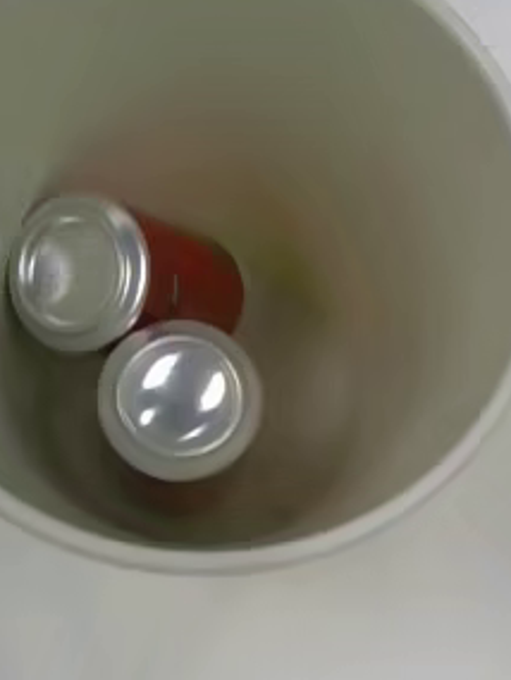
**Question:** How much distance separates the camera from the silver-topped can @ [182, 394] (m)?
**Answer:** 0.361 m

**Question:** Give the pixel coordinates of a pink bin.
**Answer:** No pink bin visible

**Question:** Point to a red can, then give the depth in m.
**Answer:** [101, 273], 0.382 m

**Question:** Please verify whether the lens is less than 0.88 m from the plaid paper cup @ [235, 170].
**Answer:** Can't see any plaid paper cup

